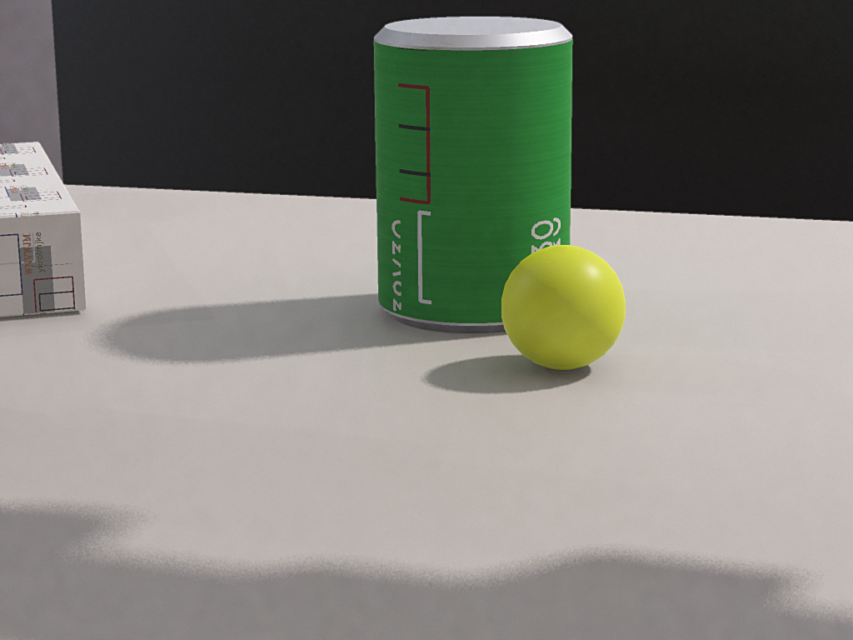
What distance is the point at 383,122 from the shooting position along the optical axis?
25.91 inches

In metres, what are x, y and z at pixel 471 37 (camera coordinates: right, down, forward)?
(0.016, -0.100, 0.632)

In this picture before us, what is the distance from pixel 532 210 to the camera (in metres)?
0.652

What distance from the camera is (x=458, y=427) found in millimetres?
556

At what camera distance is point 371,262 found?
0.774m

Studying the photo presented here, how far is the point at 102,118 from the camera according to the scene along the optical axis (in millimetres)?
1296

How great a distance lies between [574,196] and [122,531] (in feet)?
2.535

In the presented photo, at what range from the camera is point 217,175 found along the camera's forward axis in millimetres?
1283

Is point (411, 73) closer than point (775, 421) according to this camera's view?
No

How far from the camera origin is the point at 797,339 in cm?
64.9

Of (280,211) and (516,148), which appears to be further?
(280,211)

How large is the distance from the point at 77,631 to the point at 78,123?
0.928m

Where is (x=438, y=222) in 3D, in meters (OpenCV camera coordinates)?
(0.004, -0.035, 0.649)

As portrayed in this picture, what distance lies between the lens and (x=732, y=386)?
1.954ft

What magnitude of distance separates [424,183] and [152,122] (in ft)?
2.213

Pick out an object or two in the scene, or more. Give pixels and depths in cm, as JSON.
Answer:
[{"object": "ball", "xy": [563, 307], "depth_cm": 59.2}]

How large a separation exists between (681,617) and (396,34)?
293 mm

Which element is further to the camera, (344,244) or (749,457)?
(344,244)
